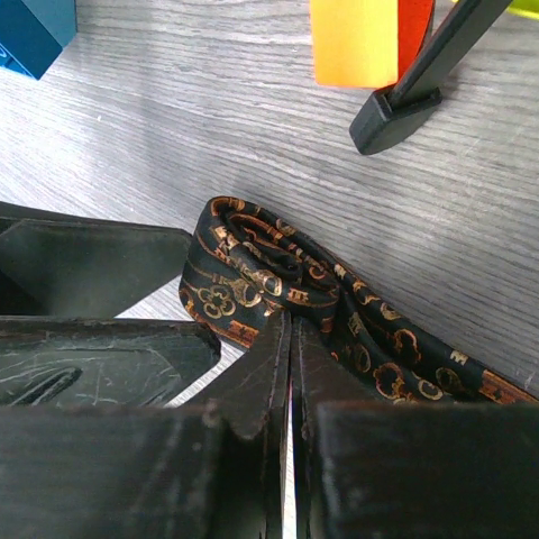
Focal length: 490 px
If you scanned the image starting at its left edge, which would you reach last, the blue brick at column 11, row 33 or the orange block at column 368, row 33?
the orange block
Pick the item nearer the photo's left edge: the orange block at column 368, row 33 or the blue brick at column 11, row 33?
the blue brick
